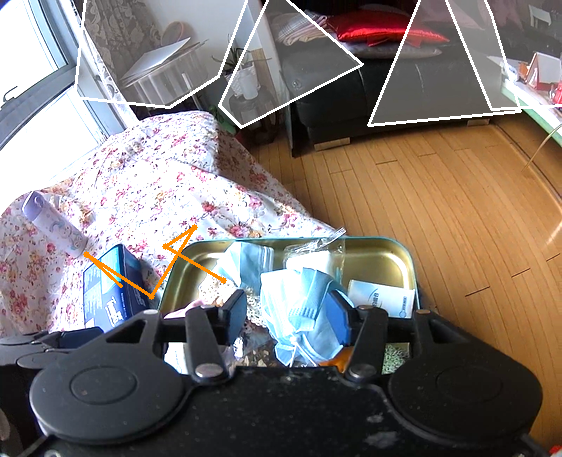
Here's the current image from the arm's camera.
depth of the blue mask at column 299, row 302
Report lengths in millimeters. Somewhere near 194 mm.
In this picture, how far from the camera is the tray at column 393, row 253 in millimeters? Estimated at 301 mm.
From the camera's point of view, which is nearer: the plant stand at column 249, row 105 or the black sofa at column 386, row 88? That's the black sofa.
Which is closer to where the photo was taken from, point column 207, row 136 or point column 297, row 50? Point column 207, row 136 sits closer.
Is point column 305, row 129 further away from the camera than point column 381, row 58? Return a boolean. True
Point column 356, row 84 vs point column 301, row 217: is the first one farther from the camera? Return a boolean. True
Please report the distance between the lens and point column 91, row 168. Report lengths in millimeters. I'd estimate 622 mm.
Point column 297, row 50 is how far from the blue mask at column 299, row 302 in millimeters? roughly 1158 mm
